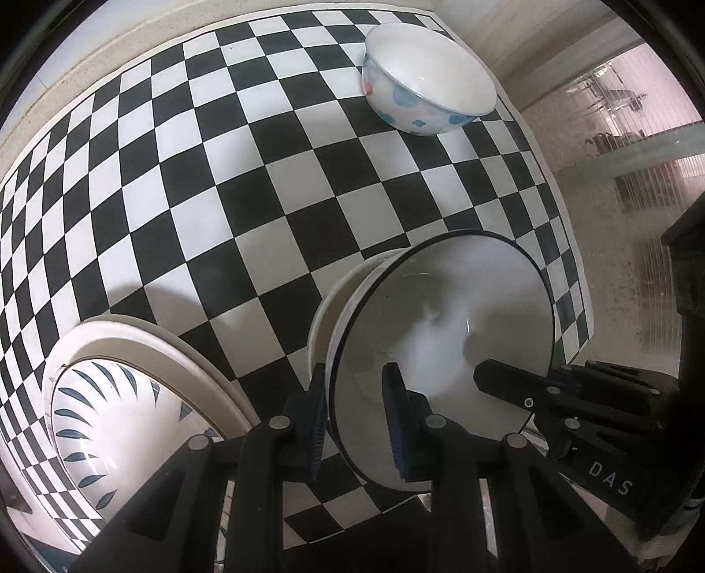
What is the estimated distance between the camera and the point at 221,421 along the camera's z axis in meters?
0.14

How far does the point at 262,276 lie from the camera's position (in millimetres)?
184

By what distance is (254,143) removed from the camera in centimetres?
18.0

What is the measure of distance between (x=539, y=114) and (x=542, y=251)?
285 mm

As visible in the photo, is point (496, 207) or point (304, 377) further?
point (496, 207)

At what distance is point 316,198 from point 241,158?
0.07m

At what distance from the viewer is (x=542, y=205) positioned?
0.863 ft

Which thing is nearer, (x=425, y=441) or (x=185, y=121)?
(x=425, y=441)

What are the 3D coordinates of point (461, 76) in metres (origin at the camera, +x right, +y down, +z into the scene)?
(0.088, -0.181, 0.153)

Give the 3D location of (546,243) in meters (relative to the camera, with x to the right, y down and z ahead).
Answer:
(0.233, -0.067, 0.263)

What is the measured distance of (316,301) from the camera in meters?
0.19

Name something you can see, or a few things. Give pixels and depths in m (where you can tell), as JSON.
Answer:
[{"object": "checkered mat", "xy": [220, 176], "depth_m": 0.174}, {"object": "pale stone worktop", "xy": [617, 247]}, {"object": "white plate", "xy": [146, 353]}]

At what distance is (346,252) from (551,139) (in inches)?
17.45

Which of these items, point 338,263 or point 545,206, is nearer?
point 338,263

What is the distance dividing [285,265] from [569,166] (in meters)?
0.49

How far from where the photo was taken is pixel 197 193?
16.9cm

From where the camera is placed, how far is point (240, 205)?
17.9 cm

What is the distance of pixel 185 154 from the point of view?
0.539 feet
